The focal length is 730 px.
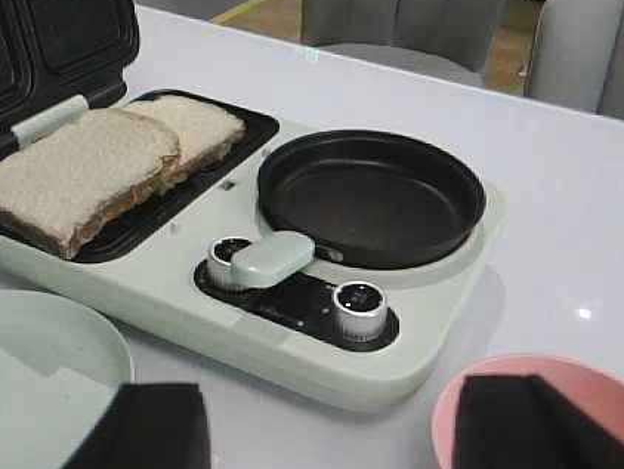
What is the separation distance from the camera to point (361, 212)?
53.3 cm

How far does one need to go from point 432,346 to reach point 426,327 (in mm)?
16

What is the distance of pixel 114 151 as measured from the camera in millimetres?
519

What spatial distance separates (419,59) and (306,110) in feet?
3.379

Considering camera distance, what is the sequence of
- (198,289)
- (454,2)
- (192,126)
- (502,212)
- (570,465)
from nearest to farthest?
(570,465)
(198,289)
(502,212)
(192,126)
(454,2)

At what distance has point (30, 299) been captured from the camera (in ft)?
1.596

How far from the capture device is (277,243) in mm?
428

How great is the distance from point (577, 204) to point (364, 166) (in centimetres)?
22.2

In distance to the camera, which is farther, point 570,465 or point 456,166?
point 456,166

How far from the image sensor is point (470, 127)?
2.592 feet

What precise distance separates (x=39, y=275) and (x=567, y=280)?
1.291 feet

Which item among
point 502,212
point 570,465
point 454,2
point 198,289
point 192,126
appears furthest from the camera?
point 454,2

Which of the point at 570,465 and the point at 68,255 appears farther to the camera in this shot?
the point at 68,255

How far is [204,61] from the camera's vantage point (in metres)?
0.890

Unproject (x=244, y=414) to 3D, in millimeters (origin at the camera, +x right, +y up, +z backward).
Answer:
(-41, -110, -444)

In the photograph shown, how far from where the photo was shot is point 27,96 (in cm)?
57.3

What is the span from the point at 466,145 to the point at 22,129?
0.427m

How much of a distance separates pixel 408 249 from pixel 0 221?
0.268 metres

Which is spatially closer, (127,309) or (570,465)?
(570,465)

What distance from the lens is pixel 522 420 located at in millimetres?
97

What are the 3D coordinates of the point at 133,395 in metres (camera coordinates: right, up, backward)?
(-0.027, -0.024, -0.111)

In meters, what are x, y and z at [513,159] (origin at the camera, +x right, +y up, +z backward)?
(0.204, 0.076, -0.737)

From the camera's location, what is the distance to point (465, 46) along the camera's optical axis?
1698 millimetres
